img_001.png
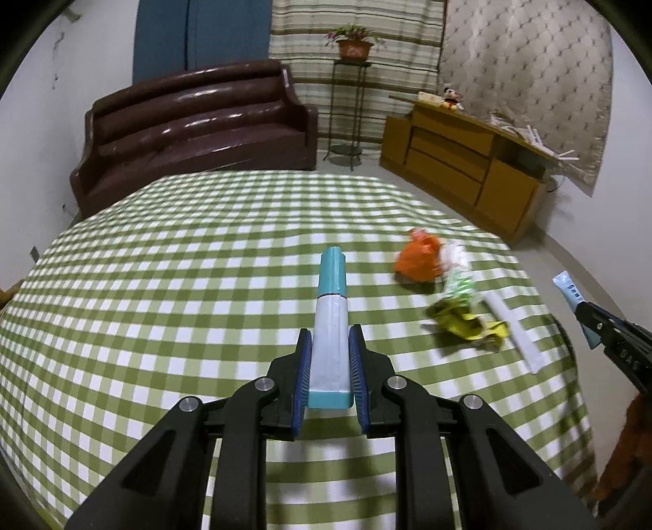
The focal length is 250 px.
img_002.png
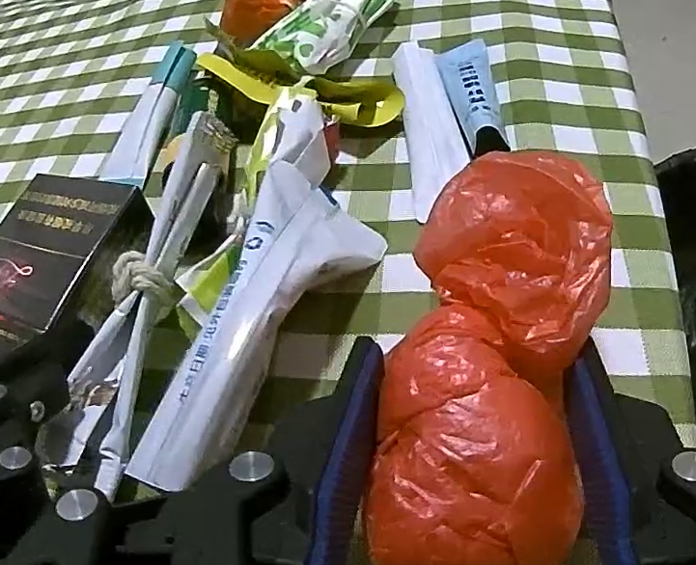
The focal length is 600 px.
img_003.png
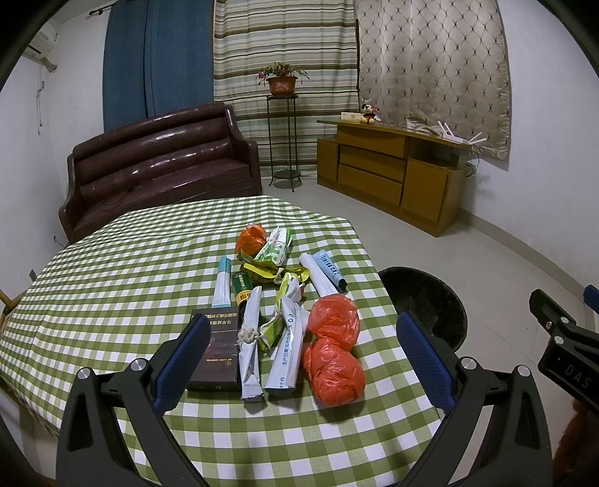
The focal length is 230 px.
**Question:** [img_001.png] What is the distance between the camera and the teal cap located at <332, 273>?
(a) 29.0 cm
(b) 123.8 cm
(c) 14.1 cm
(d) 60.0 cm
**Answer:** c

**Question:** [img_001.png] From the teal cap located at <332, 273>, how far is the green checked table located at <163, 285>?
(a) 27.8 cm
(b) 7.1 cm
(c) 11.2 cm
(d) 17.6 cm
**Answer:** d

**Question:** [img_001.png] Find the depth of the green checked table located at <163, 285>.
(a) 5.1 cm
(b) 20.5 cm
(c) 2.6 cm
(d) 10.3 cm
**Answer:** b

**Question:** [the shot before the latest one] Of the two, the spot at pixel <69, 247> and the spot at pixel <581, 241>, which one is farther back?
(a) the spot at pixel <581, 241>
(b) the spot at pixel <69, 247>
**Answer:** b

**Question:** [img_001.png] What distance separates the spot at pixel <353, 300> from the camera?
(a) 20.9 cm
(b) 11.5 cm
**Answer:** a

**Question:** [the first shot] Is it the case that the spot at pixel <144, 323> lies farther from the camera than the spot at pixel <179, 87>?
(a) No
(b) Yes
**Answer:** a

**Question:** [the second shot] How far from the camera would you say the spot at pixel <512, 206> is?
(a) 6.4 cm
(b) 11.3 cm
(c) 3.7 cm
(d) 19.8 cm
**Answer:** b

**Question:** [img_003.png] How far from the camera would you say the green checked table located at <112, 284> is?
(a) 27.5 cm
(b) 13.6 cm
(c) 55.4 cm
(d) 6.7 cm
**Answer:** a

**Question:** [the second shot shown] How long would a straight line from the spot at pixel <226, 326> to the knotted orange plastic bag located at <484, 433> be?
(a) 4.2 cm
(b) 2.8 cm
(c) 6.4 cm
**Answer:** c

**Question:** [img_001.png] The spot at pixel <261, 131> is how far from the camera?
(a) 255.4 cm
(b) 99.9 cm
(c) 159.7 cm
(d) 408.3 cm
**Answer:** c

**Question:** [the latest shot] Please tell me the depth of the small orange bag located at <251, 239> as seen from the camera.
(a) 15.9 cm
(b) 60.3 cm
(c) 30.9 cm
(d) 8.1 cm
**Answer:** c

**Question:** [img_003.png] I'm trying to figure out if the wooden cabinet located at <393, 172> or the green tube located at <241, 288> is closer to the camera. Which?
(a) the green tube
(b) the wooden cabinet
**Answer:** a

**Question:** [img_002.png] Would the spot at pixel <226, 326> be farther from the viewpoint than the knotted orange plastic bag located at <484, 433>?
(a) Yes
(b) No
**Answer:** a

